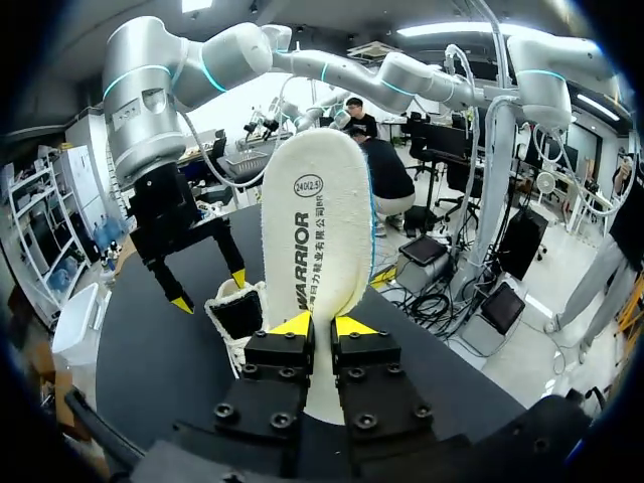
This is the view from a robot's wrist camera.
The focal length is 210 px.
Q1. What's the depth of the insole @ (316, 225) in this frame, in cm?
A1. 10.1 cm.

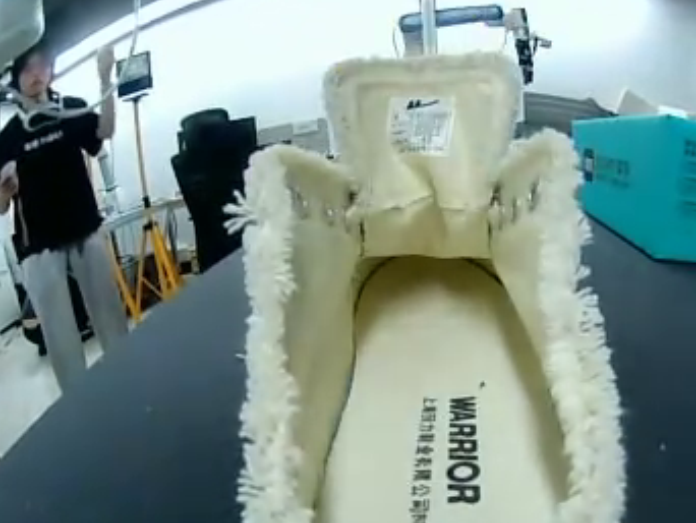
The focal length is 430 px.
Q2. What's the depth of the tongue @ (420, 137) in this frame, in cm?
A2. 16.8 cm.

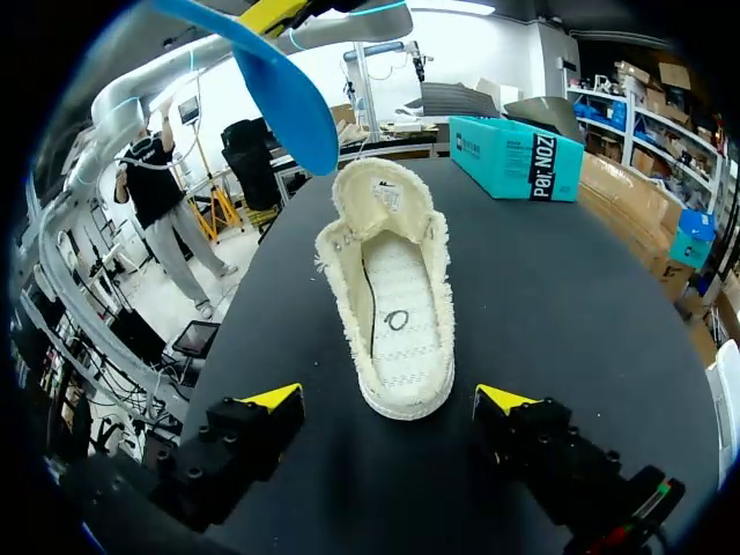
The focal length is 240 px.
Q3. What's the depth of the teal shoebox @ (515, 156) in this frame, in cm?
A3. 35.0 cm.

